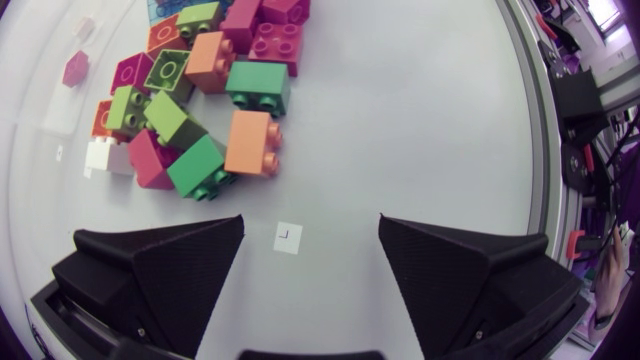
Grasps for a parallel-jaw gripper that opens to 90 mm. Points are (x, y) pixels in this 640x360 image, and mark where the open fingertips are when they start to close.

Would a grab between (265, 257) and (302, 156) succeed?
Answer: No

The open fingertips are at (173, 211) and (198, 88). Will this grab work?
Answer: No

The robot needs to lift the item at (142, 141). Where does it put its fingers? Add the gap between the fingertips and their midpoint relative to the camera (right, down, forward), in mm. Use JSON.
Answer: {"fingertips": [[190, 211], [220, 111]], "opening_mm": 66, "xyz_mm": [-66, -2, 130]}

